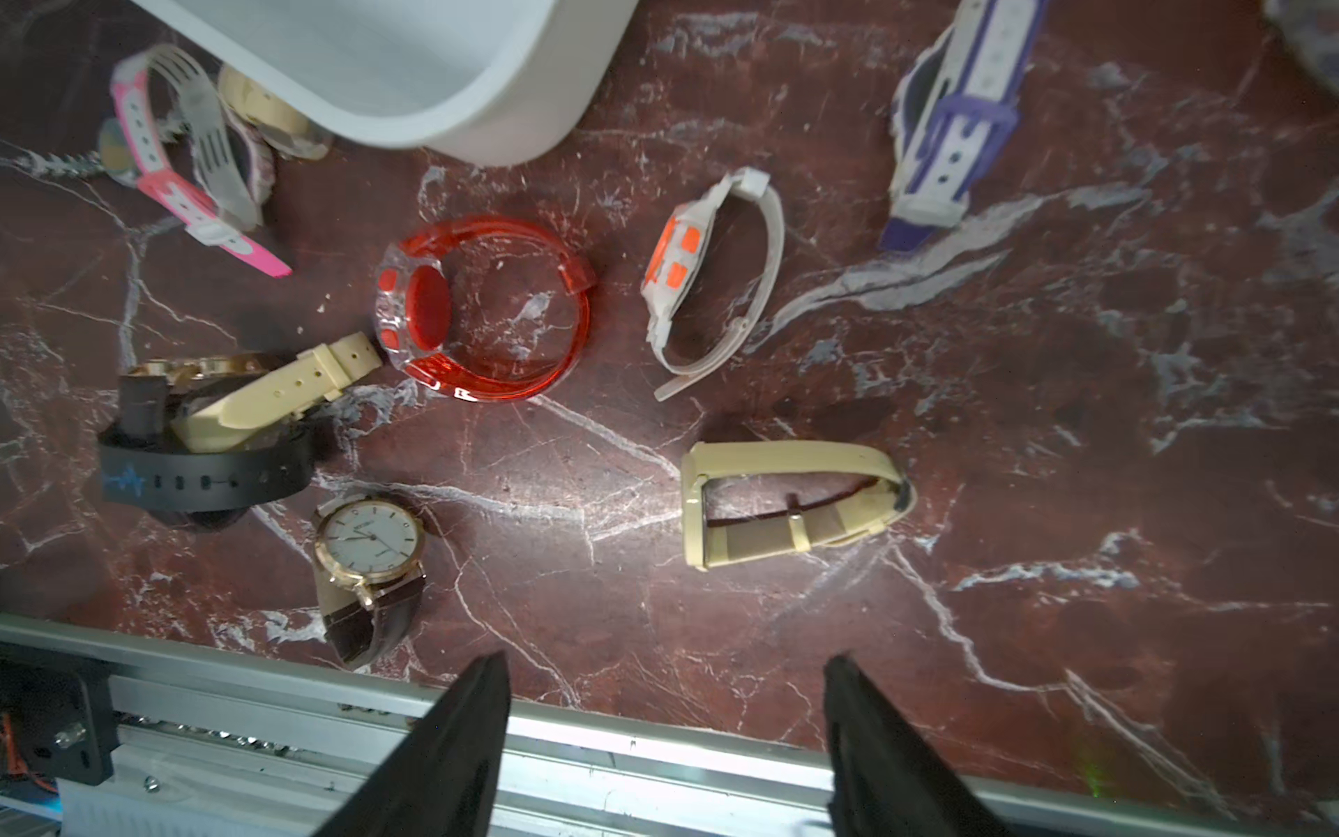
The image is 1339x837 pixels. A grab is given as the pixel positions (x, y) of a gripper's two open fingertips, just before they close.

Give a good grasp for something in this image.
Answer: [[789, 402], [794, 575]]

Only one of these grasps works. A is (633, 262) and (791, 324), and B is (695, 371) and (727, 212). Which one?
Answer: A

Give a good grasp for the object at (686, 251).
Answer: [[631, 264], [792, 326]]

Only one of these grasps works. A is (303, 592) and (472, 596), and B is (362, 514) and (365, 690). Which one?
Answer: A

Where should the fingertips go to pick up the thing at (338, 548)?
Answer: [[311, 594], [455, 553]]

